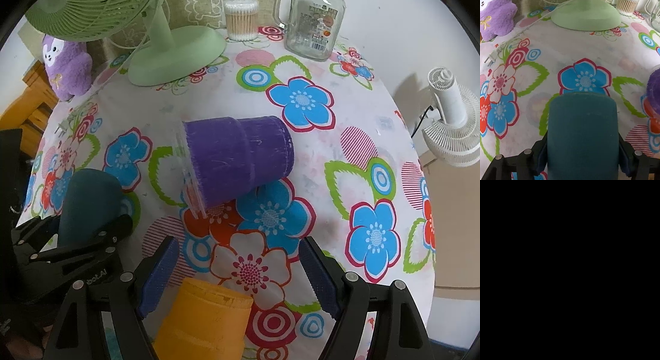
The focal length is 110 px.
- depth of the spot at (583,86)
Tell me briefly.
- Around 14.4 cm.
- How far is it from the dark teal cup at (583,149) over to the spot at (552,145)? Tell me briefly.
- Approximately 2.8 cm.
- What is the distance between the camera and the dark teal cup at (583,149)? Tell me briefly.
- 6.8 cm.
